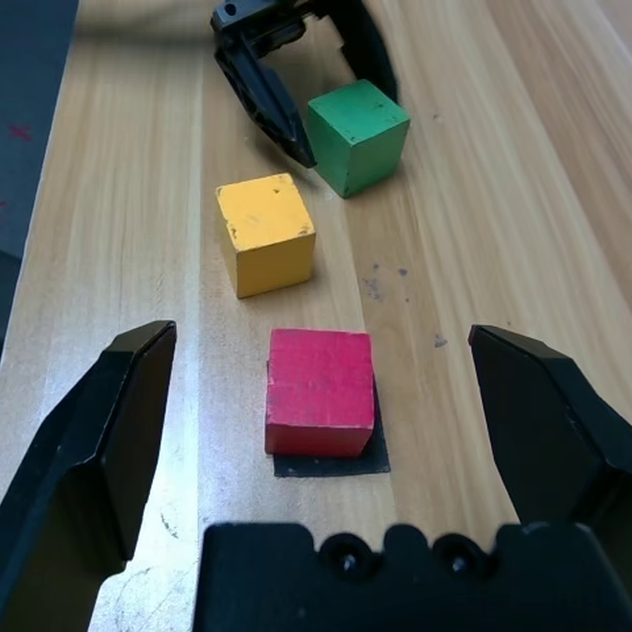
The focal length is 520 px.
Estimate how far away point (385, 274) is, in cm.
27.2
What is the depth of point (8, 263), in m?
0.440
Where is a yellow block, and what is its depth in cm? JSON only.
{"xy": [267, 233], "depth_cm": 23.7}
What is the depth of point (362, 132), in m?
0.273
